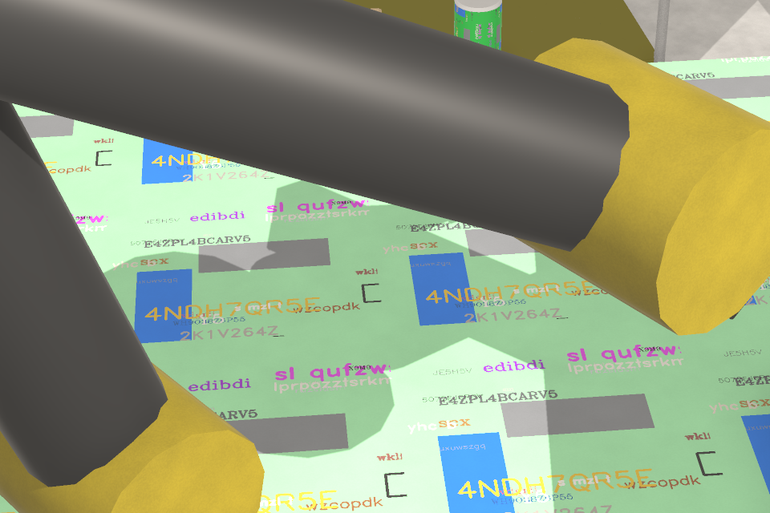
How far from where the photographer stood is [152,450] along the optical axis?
67.2 centimetres

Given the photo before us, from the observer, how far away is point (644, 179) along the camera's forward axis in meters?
0.610

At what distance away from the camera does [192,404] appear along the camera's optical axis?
2.308 feet

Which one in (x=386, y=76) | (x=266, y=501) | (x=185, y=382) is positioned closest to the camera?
(x=386, y=76)

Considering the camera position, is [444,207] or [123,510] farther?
[123,510]

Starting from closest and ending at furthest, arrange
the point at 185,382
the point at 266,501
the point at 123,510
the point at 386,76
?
the point at 386,76
the point at 123,510
the point at 266,501
the point at 185,382

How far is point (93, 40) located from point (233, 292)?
1.466 ft

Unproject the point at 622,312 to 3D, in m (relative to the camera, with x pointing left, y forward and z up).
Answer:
(-0.127, 0.956, -0.030)

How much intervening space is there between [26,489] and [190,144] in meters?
0.197

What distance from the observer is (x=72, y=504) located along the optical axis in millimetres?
679

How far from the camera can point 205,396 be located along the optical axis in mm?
906

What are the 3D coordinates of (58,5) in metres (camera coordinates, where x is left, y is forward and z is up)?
(0.097, 0.530, 0.075)

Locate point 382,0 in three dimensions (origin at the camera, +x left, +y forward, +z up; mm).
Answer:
(5, 3000, 430)

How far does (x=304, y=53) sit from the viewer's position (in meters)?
0.566

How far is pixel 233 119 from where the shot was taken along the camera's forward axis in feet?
1.849

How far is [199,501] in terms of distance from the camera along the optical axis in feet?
2.294

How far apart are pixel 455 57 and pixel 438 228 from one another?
16.88 inches

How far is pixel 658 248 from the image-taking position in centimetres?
60.5

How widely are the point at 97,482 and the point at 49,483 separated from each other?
0.024 meters

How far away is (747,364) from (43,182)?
444 millimetres

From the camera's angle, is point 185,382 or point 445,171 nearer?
point 445,171

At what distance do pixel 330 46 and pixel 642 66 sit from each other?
141mm
